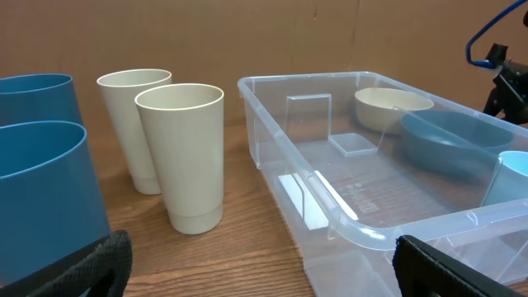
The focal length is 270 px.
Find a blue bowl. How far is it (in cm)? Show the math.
Position in the image: (454, 144)
Endpoints: (445, 174), (461, 113)
Span in the image = √((461 - 445)² + (174 - 113)²) = 63 px
True span ≈ 9.0 cm
Depth = focal length × true span / span in the image = 270 × 9.0 / 63 = 38.6 cm
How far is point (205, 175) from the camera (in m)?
0.293
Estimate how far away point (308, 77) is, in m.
0.496
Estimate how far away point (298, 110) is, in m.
0.516
